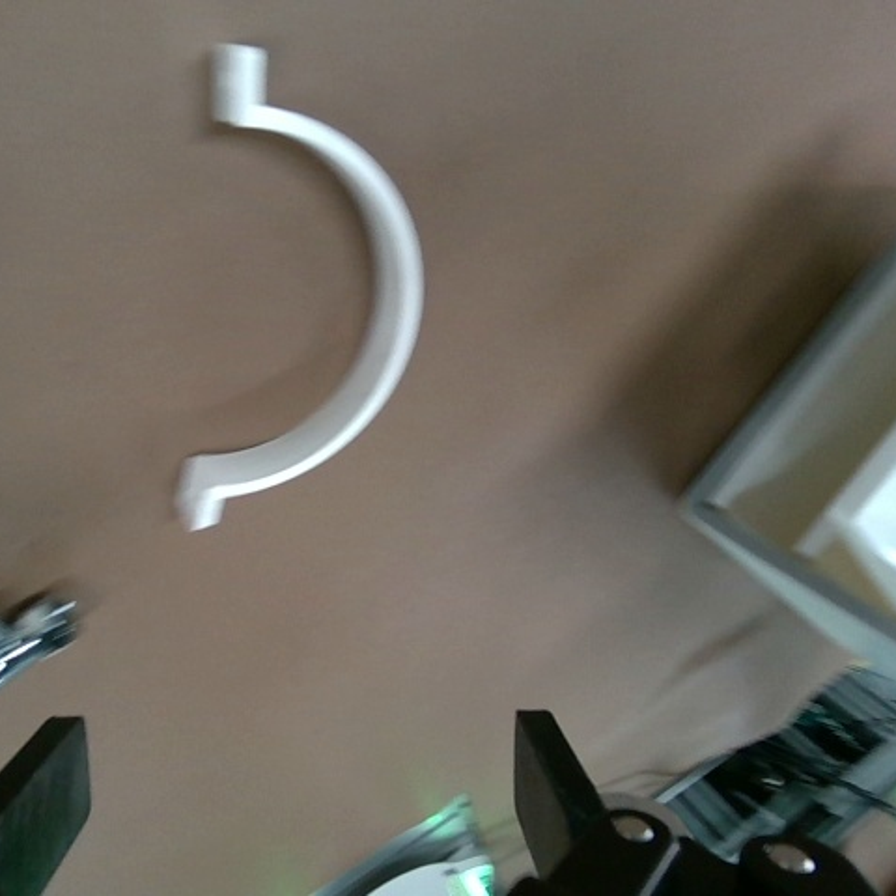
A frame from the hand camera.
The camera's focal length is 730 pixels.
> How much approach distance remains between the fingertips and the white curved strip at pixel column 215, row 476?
About 6.5 inches along the axis.
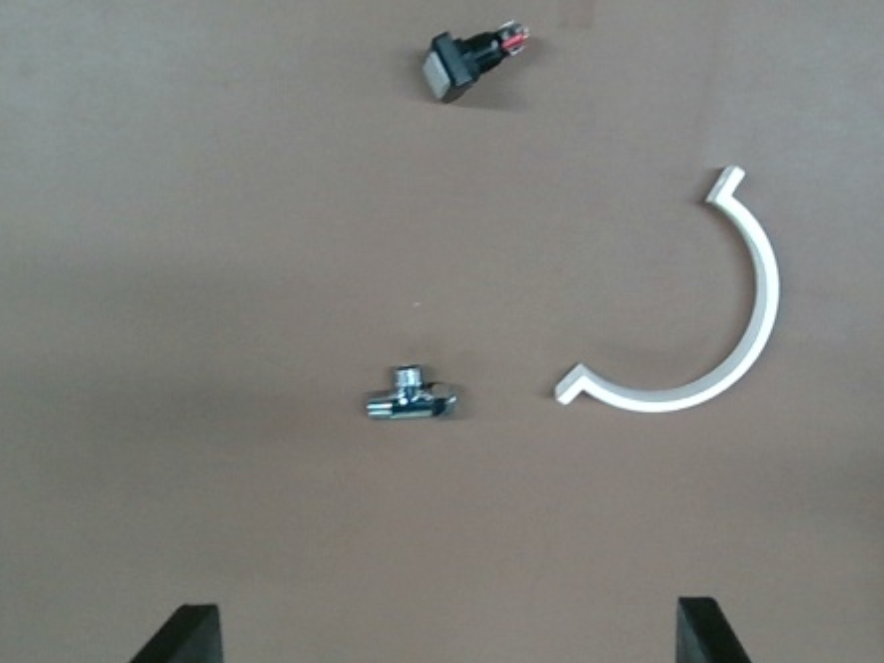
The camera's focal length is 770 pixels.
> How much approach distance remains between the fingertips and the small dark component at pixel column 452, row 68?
About 12.3 inches along the axis.
